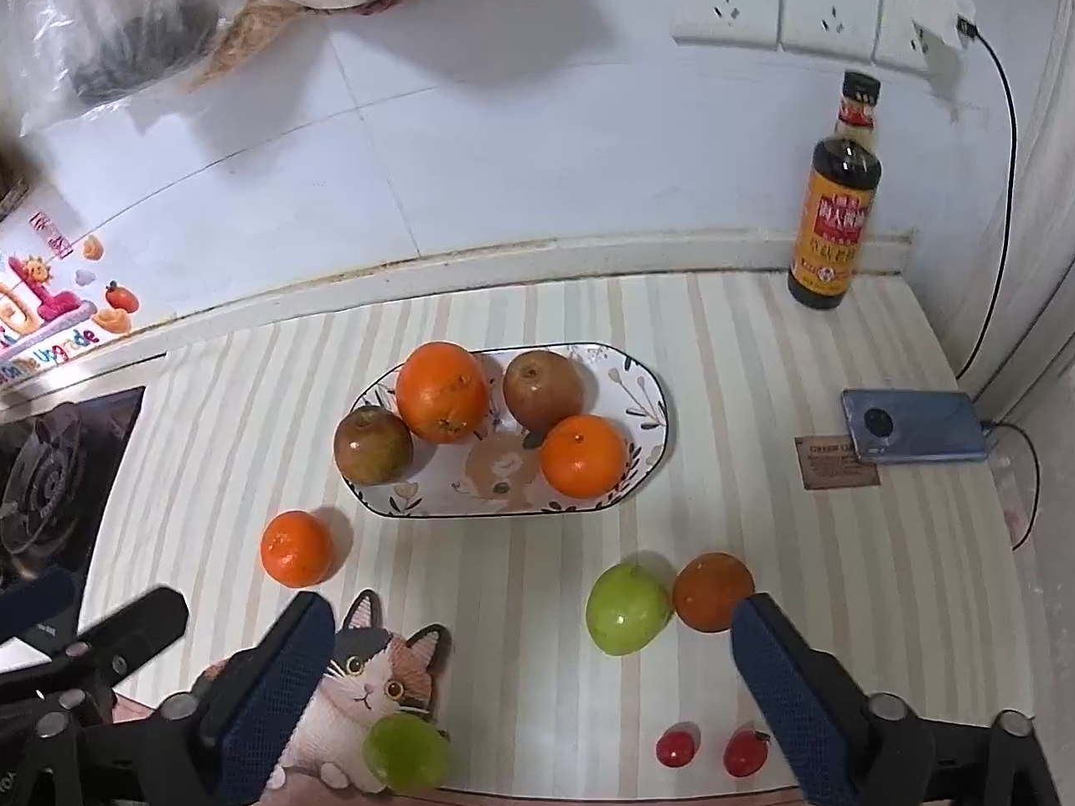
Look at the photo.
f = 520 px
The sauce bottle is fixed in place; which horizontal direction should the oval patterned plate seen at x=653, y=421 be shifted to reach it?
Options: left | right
right
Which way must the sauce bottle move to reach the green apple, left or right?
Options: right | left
left
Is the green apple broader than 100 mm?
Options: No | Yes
No
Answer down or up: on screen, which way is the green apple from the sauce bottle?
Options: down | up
down
